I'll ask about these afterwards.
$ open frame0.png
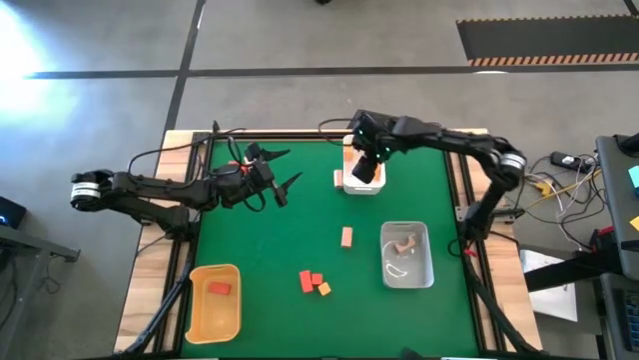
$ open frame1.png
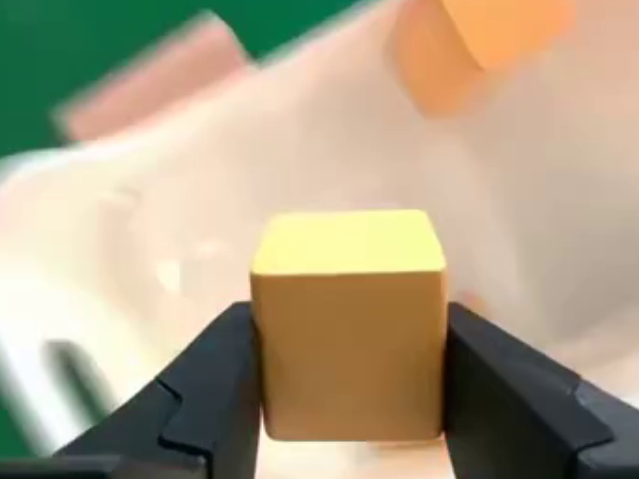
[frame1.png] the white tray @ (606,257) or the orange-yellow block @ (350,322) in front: orange-yellow block
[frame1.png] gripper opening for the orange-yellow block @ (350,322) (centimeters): 2.8
